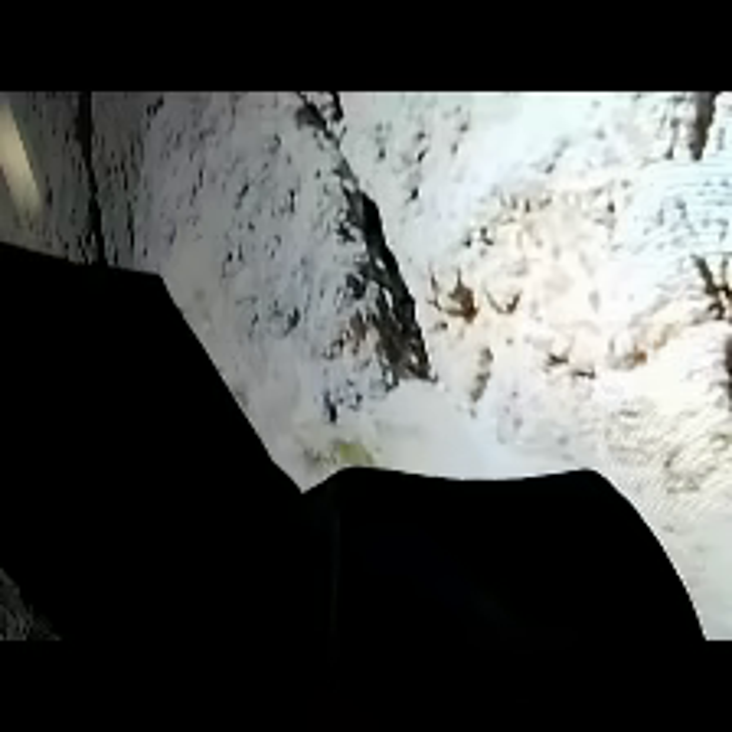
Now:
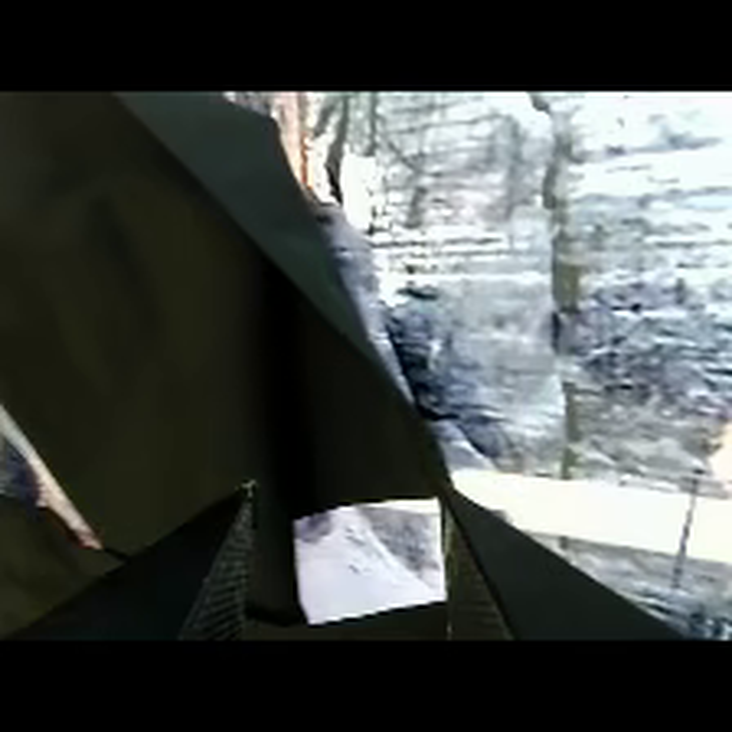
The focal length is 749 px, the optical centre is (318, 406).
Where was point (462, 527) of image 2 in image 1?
on the gripper
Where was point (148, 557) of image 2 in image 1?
on the gripper
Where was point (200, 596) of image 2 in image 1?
on the gripper
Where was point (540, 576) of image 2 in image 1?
on the gripper
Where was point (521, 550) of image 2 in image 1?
on the gripper
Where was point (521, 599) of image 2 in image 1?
on the gripper
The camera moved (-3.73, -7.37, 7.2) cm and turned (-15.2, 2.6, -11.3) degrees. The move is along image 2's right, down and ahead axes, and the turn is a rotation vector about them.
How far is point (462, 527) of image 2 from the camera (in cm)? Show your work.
Match in image 1: it moves with the camera, so can't triangulate
Depth ≈ 14.0 cm
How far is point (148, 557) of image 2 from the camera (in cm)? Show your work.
Match in image 1: it moves with the camera, so can't triangulate
Depth ≈ 12.7 cm
